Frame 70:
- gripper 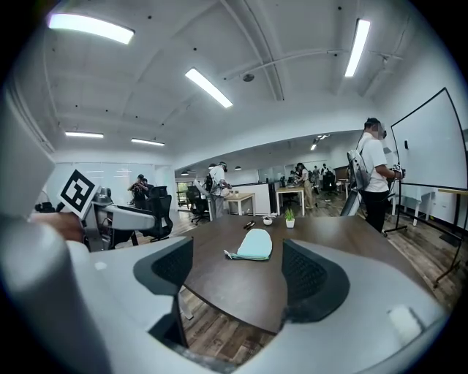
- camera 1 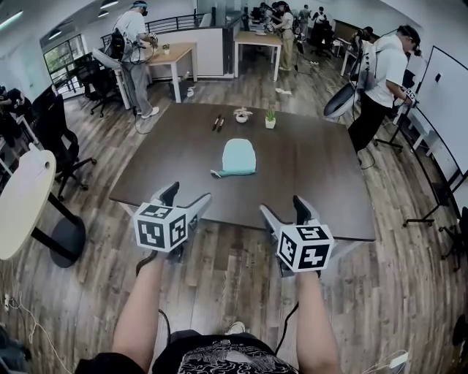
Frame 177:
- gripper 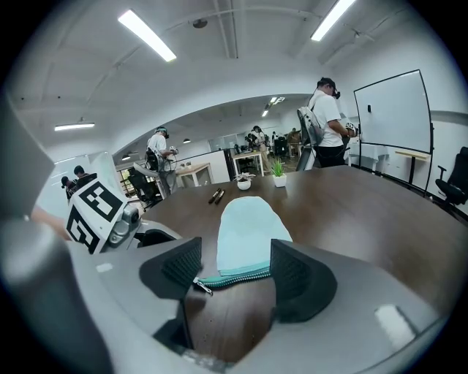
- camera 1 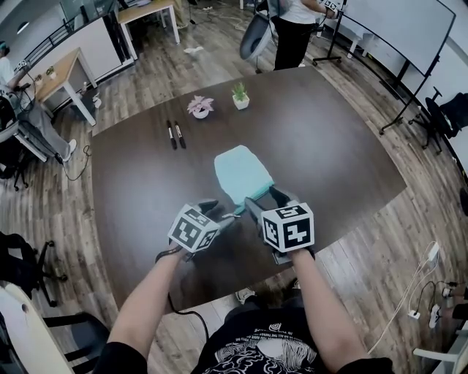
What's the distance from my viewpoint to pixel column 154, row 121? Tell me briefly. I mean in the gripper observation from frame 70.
It's roughly 3.13 metres from the lens.
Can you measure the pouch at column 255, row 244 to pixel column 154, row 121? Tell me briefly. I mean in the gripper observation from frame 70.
4.81 metres
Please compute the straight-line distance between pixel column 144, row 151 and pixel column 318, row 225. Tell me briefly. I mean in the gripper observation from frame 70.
Around 5.93 metres, point to point.
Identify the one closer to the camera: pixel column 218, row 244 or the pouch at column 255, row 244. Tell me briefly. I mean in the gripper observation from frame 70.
The pouch at column 255, row 244 is closer to the camera.
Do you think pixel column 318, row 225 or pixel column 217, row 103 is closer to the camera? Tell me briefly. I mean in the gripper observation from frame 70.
Pixel column 318, row 225 is closer.
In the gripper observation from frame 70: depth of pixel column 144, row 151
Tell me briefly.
I'd estimate 3.95 metres.
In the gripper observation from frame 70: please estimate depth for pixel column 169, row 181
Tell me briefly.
It's about 4.97 metres away.
